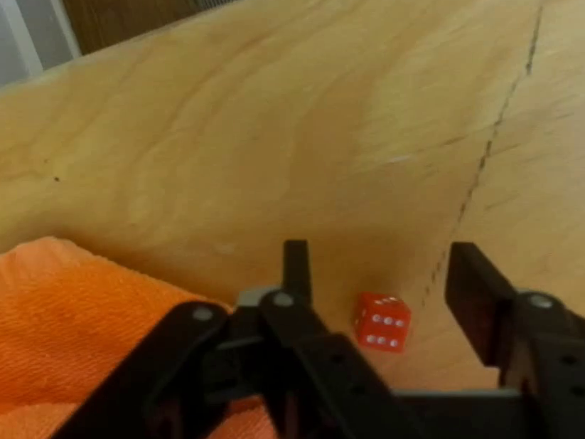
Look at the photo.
The camera sees the die seen at (384, 323) at a depth of 169 millimetres.
The camera sees the orange towel seen at (38, 331) at a depth of 171 millimetres.
The die seen at (384, 323) measures 18 millimetres across.
